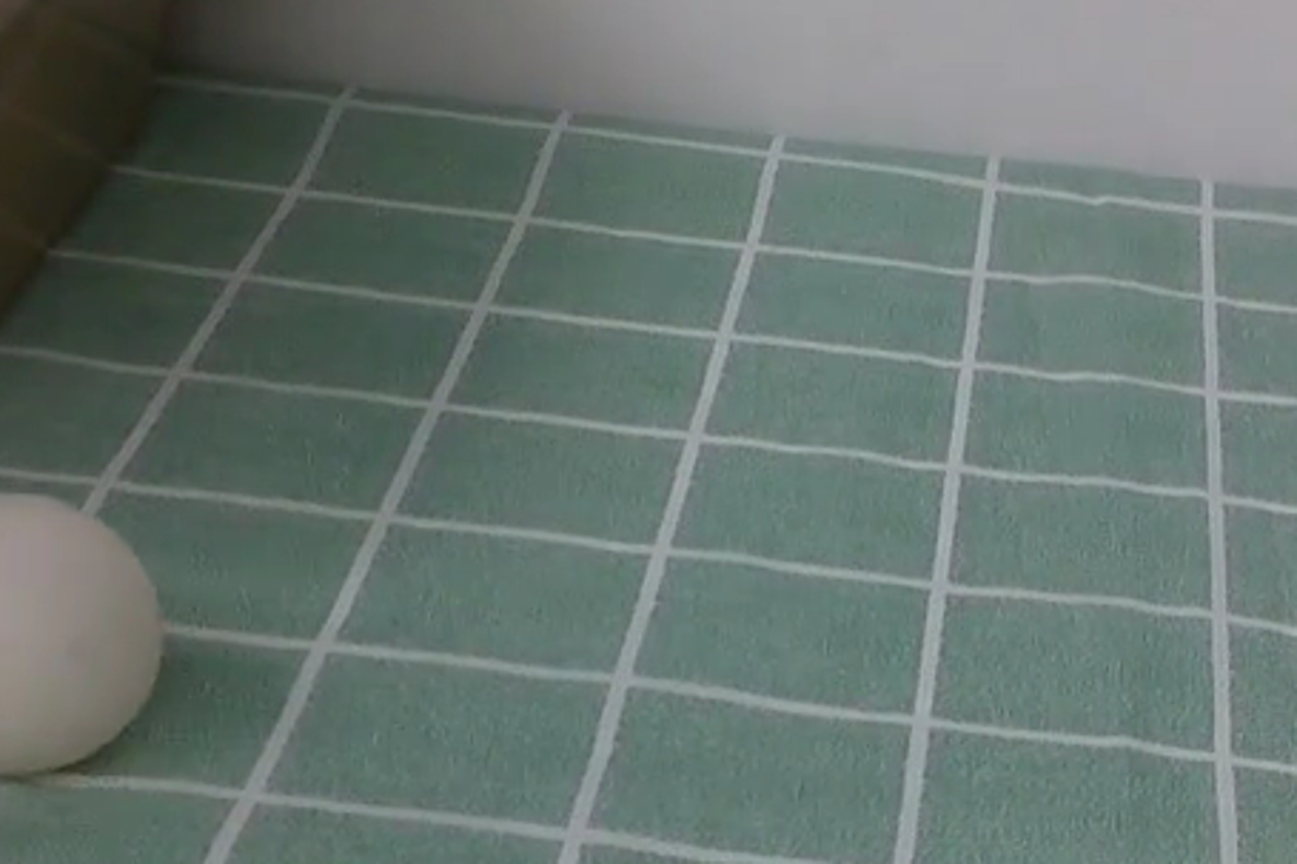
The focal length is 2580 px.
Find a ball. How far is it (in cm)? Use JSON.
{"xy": [15, 605], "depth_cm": 35.7}
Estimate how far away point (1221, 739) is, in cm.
40.4
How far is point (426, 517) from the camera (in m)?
0.44
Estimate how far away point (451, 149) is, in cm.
55.8
